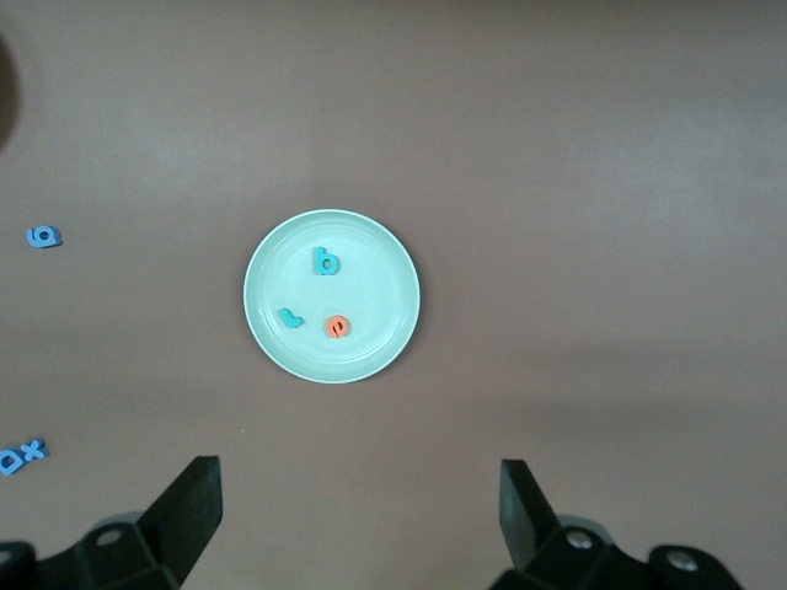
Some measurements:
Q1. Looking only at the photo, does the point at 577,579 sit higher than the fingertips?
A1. No.

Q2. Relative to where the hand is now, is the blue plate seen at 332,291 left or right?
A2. Left.

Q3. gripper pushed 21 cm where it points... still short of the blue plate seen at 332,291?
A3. Yes.

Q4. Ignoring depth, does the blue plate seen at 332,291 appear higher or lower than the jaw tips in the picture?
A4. Higher.

